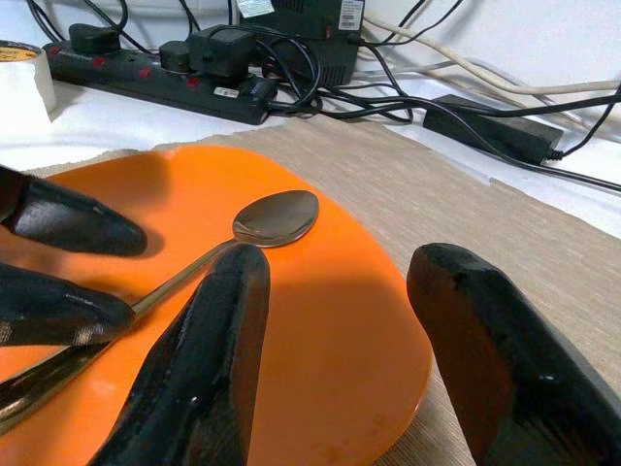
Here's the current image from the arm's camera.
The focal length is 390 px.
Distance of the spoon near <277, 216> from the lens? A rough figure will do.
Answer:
23 centimetres
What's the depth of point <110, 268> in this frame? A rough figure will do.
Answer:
19 centimetres
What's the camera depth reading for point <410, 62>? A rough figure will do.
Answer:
49 centimetres
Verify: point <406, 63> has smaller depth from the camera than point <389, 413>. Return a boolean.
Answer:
False
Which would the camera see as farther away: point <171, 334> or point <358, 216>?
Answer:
Point <358, 216>
